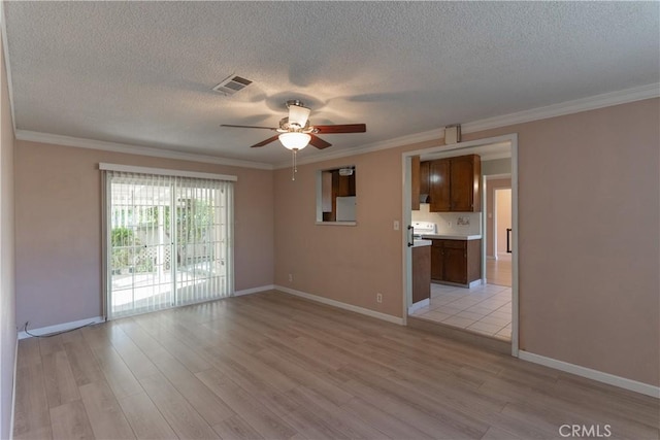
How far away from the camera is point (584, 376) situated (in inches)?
110

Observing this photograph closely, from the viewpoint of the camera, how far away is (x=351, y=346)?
3.45m

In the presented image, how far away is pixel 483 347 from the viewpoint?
11.2 ft

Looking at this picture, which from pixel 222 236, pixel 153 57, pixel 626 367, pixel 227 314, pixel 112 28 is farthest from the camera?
pixel 222 236

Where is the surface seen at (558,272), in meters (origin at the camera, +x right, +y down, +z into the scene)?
(2.13, 0.49, 2.96)

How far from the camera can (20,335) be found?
11.9ft

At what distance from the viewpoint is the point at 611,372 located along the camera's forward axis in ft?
8.76

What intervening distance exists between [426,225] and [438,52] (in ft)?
16.3

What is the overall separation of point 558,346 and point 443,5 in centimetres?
305

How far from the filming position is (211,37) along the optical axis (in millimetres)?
1804

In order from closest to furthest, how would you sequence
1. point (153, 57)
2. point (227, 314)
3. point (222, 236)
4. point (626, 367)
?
point (153, 57), point (626, 367), point (227, 314), point (222, 236)

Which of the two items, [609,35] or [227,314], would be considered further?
[227,314]

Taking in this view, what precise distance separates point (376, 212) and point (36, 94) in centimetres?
370

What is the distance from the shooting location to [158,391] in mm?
2576

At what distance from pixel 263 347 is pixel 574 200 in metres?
3.36

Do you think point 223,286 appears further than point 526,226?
Yes

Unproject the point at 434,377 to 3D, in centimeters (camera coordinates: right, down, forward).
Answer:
(92, 138, 278)

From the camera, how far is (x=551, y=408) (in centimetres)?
234

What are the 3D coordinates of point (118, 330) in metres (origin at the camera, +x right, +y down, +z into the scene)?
(-2.62, 1.36, 3.93)

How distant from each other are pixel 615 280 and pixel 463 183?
11.0ft

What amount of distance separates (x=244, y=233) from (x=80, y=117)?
3.03 m

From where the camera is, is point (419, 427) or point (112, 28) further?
point (419, 427)

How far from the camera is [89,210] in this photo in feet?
13.6
